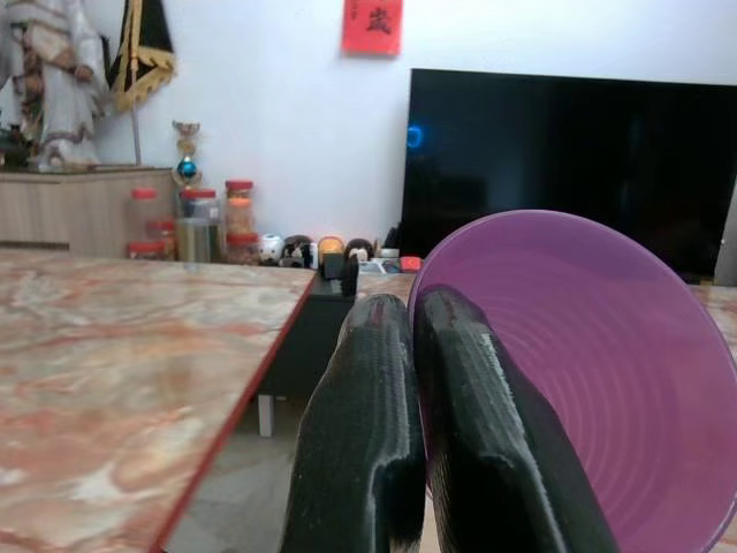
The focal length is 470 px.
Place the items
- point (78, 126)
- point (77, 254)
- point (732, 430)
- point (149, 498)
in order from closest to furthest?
point (732, 430), point (149, 498), point (77, 254), point (78, 126)

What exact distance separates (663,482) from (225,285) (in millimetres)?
842

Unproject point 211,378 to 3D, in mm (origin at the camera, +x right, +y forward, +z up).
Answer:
(-171, 508, -111)

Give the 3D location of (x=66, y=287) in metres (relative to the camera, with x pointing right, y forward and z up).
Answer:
(-0.536, 0.824, -0.018)

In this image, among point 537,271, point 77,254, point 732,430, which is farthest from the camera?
point 77,254

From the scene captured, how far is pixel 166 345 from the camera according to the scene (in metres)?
0.587

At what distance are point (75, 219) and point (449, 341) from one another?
1.367m

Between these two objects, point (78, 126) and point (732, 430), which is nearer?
point (732, 430)

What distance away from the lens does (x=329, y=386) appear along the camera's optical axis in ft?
0.219

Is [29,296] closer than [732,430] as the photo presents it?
No

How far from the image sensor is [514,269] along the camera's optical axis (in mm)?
124

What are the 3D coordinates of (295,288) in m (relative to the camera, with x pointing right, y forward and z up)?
(-0.137, 0.879, -0.022)

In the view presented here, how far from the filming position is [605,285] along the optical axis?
123 mm

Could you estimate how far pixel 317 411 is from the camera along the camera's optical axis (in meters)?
0.064

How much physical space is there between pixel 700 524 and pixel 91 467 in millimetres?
401

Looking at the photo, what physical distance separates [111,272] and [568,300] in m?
0.974

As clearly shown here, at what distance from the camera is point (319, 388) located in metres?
0.069

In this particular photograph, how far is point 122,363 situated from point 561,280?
535 mm

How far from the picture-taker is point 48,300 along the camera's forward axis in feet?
2.449

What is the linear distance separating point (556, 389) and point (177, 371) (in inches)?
18.84

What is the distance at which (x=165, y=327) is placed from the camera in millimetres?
645

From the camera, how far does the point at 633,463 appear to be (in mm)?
111

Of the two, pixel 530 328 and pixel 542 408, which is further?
pixel 530 328
